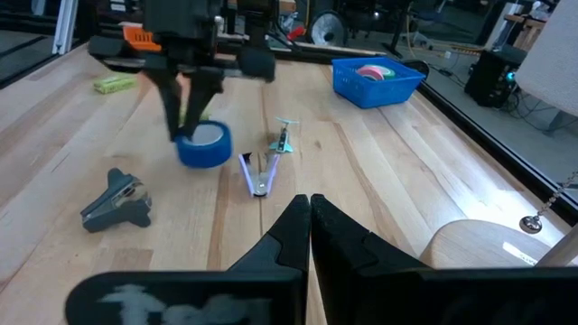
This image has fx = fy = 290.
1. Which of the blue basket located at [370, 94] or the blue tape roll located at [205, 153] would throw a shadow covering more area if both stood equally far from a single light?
the blue basket
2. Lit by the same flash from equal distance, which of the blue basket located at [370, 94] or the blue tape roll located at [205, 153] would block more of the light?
the blue basket
